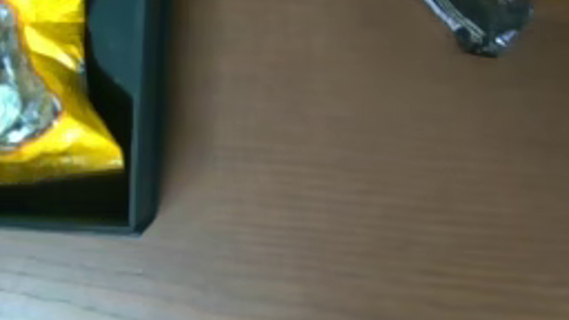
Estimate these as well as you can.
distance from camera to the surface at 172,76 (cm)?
36.0
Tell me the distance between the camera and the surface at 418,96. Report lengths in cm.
37.3
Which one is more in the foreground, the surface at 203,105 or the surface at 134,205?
surface at 134,205
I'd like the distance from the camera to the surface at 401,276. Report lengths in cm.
37.1
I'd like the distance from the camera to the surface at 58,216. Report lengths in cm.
33.8
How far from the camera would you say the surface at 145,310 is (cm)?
35.7
